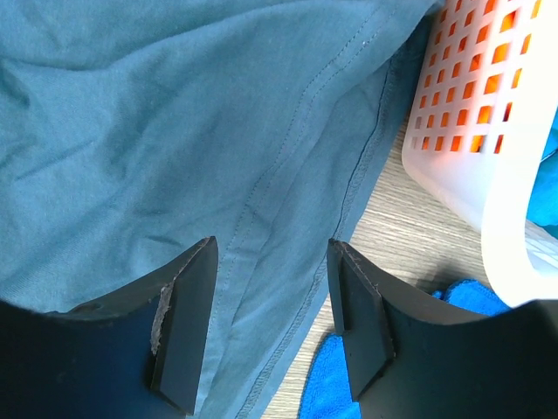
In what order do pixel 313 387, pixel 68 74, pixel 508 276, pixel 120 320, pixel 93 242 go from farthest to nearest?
1. pixel 313 387
2. pixel 93 242
3. pixel 68 74
4. pixel 508 276
5. pixel 120 320

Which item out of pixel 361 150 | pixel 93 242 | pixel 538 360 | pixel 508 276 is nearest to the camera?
pixel 538 360

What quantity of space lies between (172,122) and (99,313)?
10.6 centimetres

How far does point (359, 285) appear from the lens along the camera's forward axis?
0.10 meters

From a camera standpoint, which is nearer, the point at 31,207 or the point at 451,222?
the point at 31,207

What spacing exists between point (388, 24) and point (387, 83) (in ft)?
0.15

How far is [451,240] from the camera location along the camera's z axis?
0.752ft

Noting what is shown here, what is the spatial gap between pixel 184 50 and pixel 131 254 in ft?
0.33

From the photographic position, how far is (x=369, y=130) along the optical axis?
190 mm

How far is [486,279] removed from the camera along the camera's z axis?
0.808 ft

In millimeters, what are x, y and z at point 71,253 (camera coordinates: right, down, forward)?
(-100, 21, 163)

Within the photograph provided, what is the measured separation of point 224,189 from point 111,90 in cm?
6.7

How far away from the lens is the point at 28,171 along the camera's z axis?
0.15 m

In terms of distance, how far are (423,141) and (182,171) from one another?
119 mm

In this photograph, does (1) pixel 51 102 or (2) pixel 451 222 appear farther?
(2) pixel 451 222

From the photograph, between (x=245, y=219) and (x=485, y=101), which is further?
(x=245, y=219)

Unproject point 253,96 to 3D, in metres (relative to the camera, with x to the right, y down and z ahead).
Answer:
(-0.012, -0.054, 0.165)

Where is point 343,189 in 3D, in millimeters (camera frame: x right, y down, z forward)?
(37, -12, 196)

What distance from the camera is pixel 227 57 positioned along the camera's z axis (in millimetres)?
152

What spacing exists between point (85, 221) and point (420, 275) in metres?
0.20

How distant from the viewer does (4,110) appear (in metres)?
0.14

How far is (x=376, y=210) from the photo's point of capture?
0.680ft

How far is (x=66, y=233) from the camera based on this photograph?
6.28 inches
